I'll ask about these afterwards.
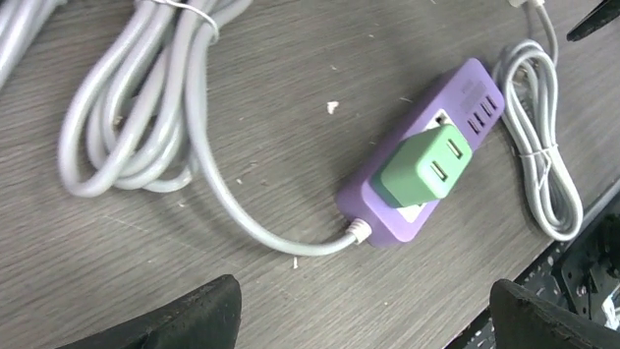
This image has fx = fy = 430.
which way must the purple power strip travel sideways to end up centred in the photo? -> left
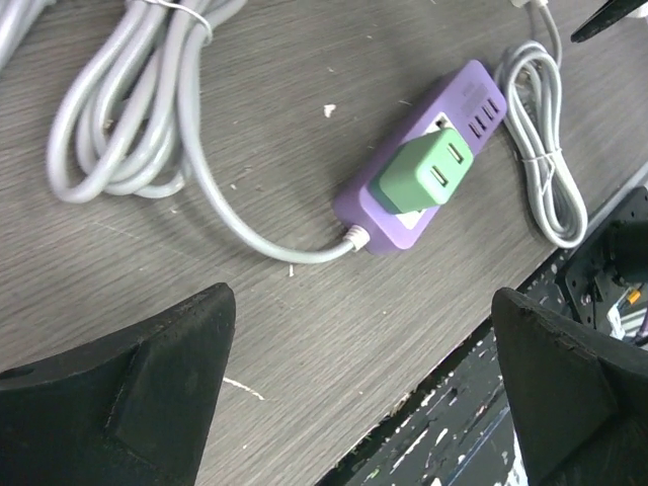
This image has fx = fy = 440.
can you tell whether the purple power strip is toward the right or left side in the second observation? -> right
